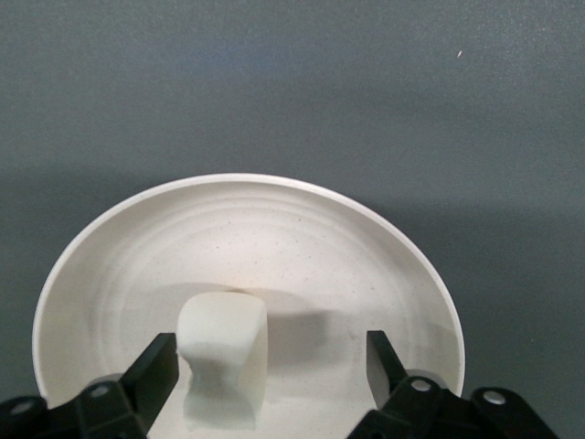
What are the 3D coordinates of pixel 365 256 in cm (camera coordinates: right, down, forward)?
(3.3, 1.6, 16.9)

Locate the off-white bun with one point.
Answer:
(225, 352)

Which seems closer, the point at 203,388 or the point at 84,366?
the point at 203,388

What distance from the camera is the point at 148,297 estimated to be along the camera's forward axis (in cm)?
17.4

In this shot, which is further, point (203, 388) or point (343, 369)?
point (343, 369)

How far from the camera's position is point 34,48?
0.486 ft

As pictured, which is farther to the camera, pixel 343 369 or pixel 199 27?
pixel 343 369

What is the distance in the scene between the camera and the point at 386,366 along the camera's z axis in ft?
0.397

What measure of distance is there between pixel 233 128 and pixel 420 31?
8.8 cm

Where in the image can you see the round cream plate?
[274, 229]

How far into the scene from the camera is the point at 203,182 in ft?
0.456

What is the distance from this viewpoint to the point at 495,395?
0.098 m

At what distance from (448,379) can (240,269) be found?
11.0cm

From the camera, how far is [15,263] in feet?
0.587

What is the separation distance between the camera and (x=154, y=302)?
0.175 m

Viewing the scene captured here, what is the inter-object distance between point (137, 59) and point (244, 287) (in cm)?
11.2

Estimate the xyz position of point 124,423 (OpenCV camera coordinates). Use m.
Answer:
(-0.042, 0.050, 0.087)

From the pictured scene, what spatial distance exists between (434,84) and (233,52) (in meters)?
0.086

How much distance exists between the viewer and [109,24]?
5.71 inches
